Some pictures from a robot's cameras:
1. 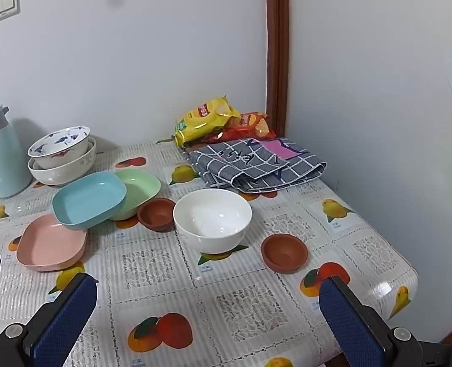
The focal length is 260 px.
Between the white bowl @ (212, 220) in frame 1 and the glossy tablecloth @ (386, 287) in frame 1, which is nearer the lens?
The glossy tablecloth.
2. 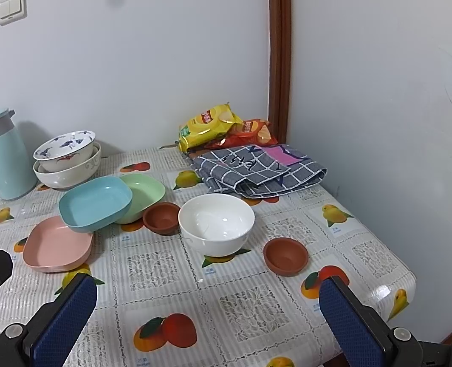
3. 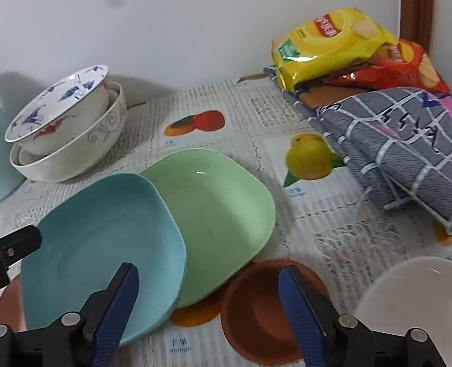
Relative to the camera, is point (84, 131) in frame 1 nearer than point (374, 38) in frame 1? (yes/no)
No.
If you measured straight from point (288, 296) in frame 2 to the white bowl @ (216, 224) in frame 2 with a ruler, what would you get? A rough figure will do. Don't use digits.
Eighteen centimetres.
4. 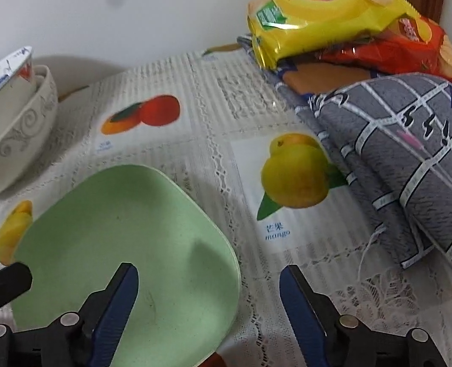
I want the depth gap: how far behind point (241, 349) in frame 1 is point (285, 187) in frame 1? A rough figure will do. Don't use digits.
Twenty-eight centimetres.
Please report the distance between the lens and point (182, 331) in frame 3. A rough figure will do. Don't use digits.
Seventeen centimetres.
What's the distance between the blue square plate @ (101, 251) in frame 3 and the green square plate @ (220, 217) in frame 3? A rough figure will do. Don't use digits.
Eleven centimetres.
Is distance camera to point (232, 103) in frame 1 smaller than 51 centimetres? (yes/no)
No.
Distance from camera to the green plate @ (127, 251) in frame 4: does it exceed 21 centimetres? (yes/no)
No.
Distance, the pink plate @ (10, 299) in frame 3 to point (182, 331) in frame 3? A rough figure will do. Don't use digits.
Nineteen centimetres.
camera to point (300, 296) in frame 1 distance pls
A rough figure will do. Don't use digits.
Thirty-three centimetres.
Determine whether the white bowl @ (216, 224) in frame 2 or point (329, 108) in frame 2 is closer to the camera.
The white bowl @ (216, 224) in frame 2.
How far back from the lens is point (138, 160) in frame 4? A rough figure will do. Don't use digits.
Twenty-one centimetres.
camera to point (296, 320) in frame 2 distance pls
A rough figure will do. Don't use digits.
Thirty-one centimetres.
